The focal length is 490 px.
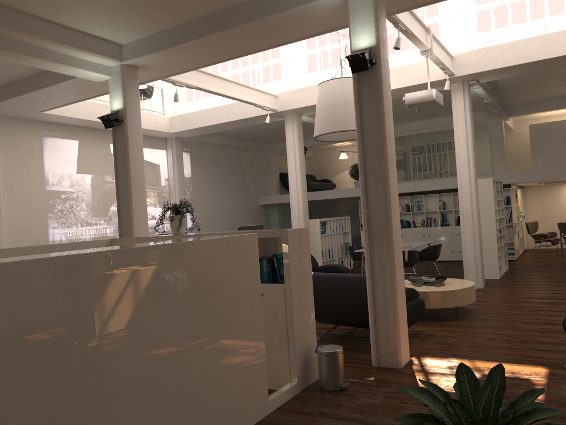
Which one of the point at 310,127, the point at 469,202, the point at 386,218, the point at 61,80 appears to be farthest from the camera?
the point at 310,127

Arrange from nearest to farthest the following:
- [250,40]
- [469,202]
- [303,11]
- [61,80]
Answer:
[303,11] → [250,40] → [61,80] → [469,202]

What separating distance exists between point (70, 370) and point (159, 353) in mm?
802

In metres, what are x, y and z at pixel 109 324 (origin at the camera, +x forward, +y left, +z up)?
(3.52, 1.24, -0.80)

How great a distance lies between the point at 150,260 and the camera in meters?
3.89

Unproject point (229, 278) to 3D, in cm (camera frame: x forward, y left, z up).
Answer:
(475, 52, -63)

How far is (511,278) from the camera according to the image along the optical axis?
1302 cm

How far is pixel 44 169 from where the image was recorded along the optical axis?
12914 mm

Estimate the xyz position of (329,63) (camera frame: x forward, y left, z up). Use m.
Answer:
(14.10, -1.34, 4.27)

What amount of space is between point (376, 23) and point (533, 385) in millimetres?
4740

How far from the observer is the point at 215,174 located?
1903 centimetres

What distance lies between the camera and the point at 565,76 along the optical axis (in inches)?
525

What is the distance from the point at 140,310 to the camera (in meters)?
3.77

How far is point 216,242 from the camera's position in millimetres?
4614

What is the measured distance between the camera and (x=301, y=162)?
47.1 feet

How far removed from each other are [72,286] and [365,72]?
4.65 metres

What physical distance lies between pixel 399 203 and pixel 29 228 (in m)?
12.9

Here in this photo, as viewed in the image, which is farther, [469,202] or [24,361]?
[469,202]

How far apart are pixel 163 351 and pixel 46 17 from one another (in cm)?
600

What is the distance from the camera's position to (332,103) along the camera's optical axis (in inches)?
384

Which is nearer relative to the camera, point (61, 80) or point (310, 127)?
point (61, 80)

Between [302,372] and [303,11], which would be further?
[303,11]

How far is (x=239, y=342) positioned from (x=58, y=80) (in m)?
7.44
